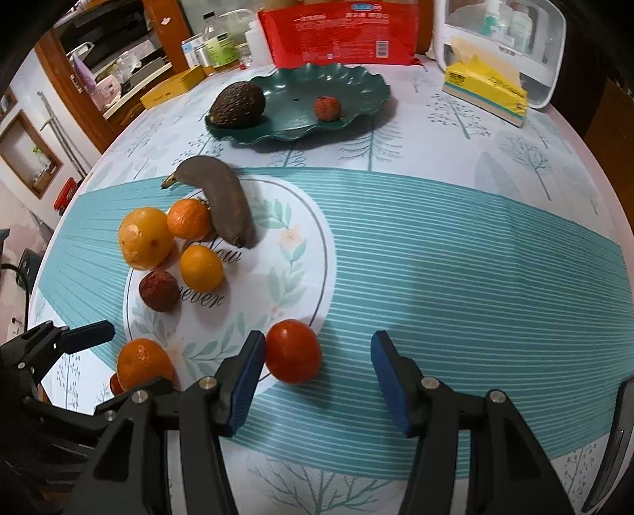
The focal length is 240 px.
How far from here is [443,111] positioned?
235 mm

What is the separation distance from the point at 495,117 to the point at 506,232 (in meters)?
0.231

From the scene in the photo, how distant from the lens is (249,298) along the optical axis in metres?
0.164

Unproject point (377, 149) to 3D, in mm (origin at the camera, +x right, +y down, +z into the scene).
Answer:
(58, -121, 211)

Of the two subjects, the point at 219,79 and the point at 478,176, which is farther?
the point at 219,79

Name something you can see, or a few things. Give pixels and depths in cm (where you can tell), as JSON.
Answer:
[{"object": "white appliance", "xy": [515, 35]}, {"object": "red tomato", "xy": [293, 351], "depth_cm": 11.6}, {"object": "red bag", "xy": [340, 32]}, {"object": "tissue pack", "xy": [486, 92]}]

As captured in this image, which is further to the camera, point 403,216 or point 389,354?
point 403,216

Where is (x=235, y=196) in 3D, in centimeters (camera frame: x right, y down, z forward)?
(-6.3, -5.7, 17.0)

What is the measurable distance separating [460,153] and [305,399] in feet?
0.863

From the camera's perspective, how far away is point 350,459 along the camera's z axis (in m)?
0.111

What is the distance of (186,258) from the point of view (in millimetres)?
153

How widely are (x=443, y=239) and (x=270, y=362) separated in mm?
145

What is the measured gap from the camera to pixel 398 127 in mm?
224

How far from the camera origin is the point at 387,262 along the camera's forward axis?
6.34 inches

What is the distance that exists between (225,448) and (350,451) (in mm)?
82

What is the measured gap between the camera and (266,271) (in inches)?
6.70

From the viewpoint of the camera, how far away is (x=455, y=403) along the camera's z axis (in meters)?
0.062

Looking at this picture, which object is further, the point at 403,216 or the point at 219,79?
the point at 219,79
